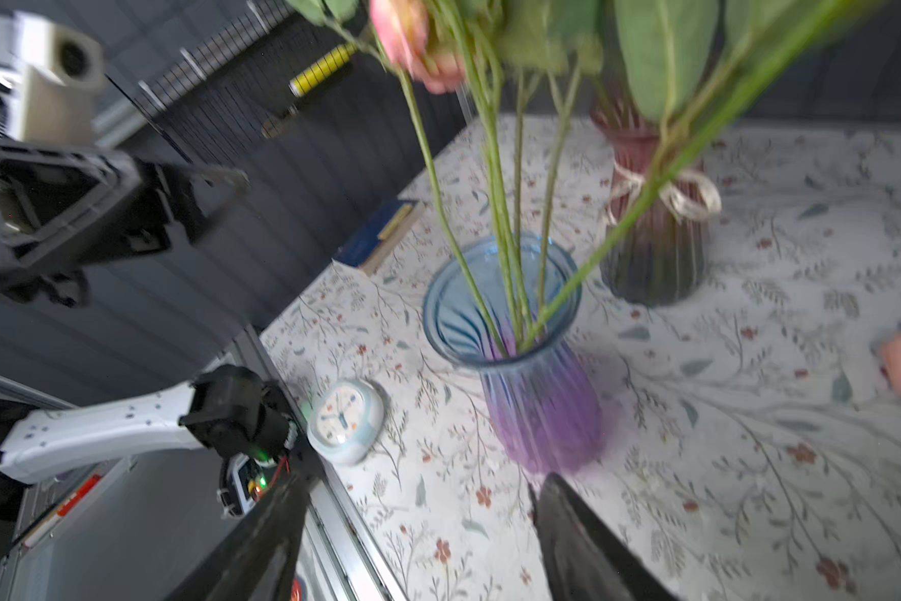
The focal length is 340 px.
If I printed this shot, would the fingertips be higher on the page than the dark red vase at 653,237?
No

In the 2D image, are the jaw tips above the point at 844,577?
Yes

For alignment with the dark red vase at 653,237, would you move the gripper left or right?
Right

